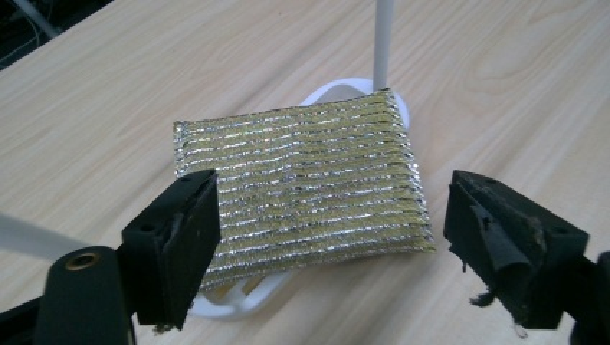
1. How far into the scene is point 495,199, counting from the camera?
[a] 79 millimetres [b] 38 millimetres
a
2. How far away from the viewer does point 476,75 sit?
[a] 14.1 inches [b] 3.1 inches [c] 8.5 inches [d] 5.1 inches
c
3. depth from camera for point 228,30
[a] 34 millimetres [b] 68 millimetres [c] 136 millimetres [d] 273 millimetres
d
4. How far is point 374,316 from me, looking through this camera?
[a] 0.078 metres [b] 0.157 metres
b
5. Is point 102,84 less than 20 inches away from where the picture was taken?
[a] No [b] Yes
b
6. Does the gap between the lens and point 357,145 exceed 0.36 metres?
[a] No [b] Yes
a
